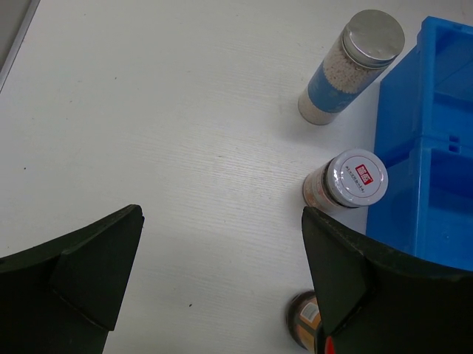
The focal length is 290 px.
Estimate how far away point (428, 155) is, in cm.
29.1
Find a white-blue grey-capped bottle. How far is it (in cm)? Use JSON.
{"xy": [370, 42], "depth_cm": 26.9}
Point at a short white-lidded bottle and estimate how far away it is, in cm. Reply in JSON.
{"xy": [352, 181], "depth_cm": 29.5}
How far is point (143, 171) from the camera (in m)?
0.375
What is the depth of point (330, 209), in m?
0.337
